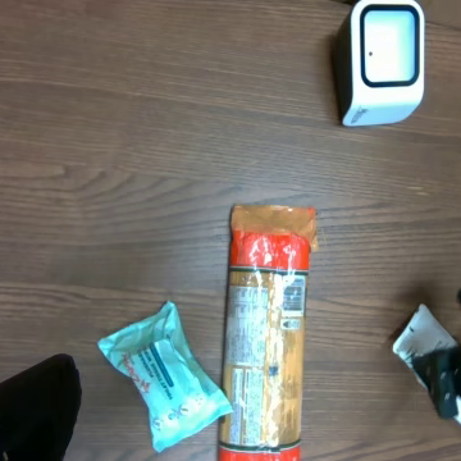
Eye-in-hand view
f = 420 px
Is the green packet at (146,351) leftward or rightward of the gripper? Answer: Left
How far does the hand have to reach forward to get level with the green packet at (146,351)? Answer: 24.1 centimetres
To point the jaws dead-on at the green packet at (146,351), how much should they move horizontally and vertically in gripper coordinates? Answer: 14.3 centimetres to the left, 21.1 centimetres down
